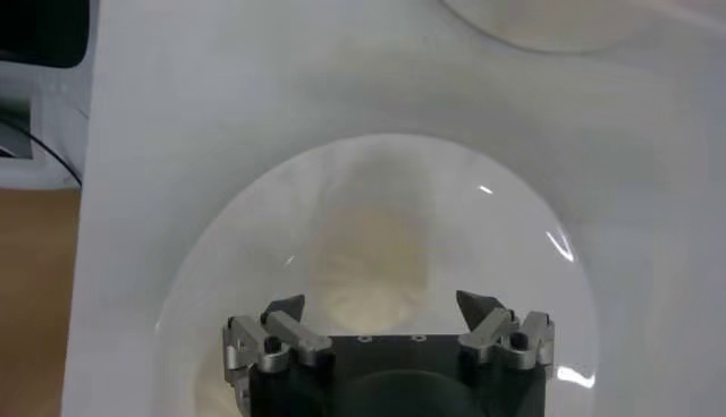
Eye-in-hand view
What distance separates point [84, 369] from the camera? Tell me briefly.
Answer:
Point [84, 369] sits 0.232 meters from the camera.
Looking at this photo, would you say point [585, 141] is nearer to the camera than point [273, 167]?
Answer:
no
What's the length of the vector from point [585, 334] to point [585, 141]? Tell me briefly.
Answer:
Between point [585, 334] and point [585, 141], the distance is 0.156 meters.
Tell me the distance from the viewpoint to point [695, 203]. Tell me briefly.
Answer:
Relative to the camera, point [695, 203] sits at a depth of 0.332 meters.
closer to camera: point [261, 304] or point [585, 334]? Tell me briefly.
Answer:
In the depth comparison of point [261, 304] and point [585, 334], the closer one is point [261, 304].
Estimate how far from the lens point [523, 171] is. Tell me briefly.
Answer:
Point [523, 171] lies at roughly 0.296 meters from the camera.
